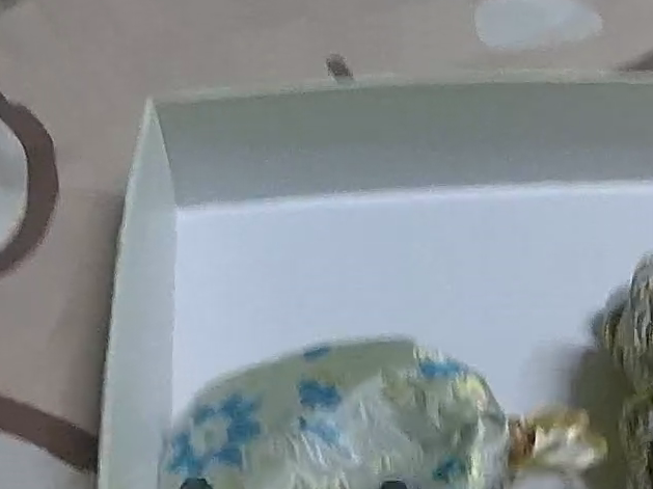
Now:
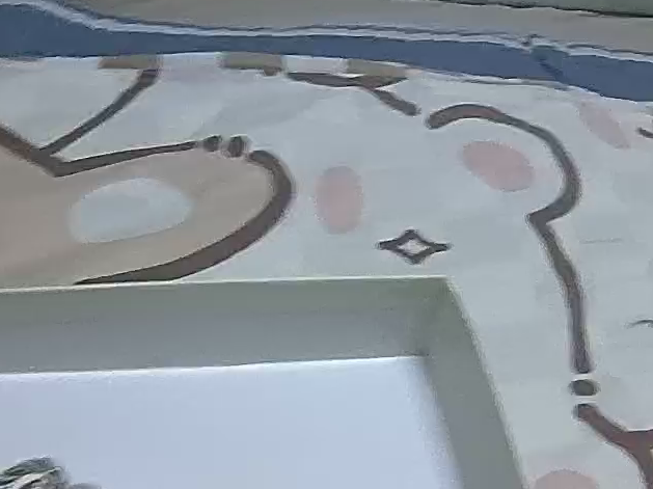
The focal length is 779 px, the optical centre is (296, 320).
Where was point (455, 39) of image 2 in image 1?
out of view
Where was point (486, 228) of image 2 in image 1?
out of view
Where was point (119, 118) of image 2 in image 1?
out of view
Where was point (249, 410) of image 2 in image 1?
out of view
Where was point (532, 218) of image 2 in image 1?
out of view
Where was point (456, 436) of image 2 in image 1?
out of view
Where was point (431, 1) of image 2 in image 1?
out of view
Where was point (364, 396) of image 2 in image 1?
out of view
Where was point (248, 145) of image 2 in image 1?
out of view
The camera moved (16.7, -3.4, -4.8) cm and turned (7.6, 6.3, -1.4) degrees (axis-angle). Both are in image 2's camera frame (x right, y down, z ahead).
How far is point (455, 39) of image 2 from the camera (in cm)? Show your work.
Same point in image 1: out of view, so can't triangulate
Estimated depth ≈ 56.4 cm
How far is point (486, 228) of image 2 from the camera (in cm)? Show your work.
Same point in image 1: out of view, so can't triangulate
Estimated depth ≈ 41.5 cm
